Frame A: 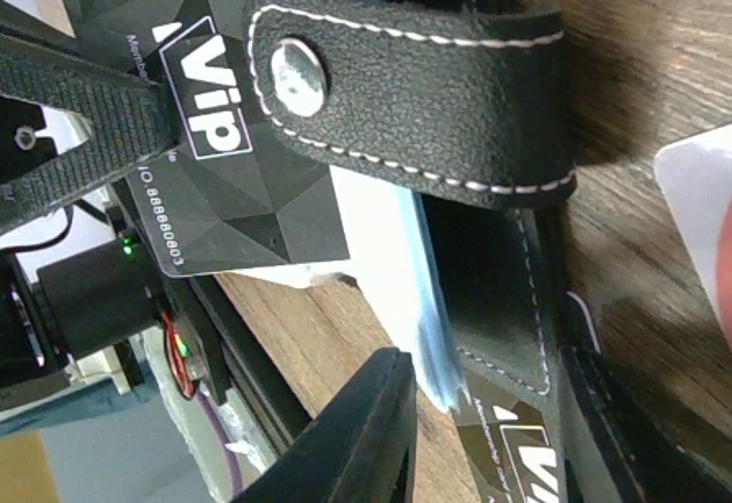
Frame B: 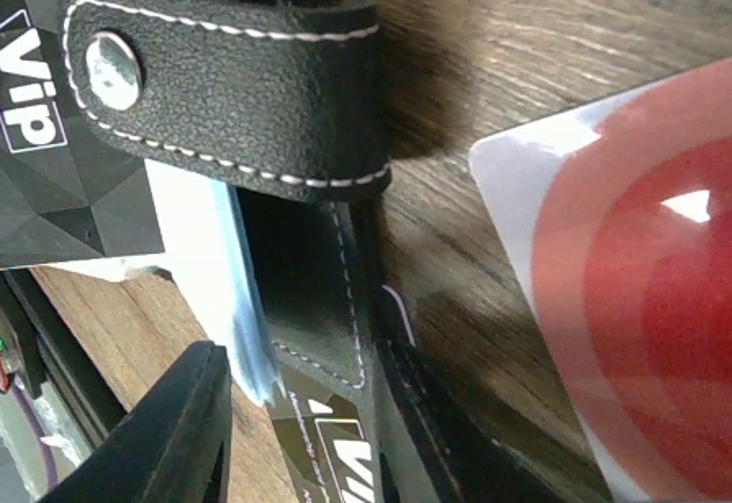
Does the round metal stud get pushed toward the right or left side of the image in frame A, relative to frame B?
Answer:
Right.
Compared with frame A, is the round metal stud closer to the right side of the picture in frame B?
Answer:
No.
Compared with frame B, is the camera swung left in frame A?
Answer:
Yes.
